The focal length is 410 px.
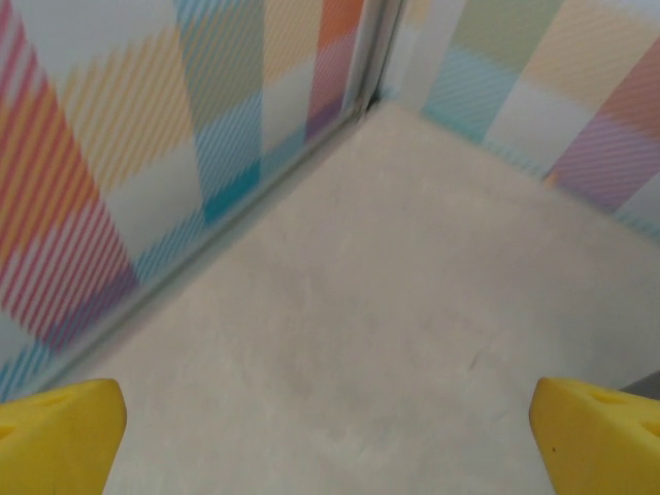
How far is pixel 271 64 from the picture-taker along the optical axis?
35.8 cm

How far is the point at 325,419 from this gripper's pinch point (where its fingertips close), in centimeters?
20.9

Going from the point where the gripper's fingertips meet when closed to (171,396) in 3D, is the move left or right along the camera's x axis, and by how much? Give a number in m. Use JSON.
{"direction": "left", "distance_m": 0.106}

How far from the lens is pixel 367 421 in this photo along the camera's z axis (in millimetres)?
287

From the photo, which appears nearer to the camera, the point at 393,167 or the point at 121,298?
the point at 121,298

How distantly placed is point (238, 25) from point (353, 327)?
245mm

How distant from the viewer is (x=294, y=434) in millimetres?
275

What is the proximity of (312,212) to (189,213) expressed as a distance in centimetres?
11.6

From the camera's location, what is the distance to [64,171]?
238 millimetres

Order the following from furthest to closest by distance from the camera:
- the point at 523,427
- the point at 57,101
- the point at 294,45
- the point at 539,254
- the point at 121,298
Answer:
the point at 539,254, the point at 294,45, the point at 121,298, the point at 523,427, the point at 57,101

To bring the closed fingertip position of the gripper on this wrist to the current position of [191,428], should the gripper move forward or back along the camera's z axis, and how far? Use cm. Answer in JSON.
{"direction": "forward", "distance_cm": 17.5}

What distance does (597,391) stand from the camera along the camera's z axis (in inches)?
3.24

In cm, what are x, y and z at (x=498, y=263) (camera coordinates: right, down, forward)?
(16.7, 1.4, 38.6)

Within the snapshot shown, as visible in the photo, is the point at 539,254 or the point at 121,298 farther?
the point at 539,254

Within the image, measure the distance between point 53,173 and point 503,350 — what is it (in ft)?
1.139

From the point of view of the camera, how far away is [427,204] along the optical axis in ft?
1.371

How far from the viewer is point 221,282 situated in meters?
0.333

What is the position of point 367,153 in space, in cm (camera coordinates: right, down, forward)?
(4.8, -10.6, 45.0)

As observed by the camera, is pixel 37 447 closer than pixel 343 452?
Yes

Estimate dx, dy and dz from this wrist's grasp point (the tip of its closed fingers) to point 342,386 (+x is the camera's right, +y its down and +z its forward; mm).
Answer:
(13, 66, 206)

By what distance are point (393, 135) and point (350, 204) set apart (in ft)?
0.418

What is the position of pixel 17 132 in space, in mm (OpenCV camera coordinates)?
(-155, -59, 202)

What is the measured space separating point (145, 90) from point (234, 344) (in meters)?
0.186

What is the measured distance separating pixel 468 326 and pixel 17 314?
0.337m

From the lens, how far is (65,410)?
0.074m

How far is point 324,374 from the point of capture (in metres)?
0.302

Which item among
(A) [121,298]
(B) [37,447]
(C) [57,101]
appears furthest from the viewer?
(A) [121,298]
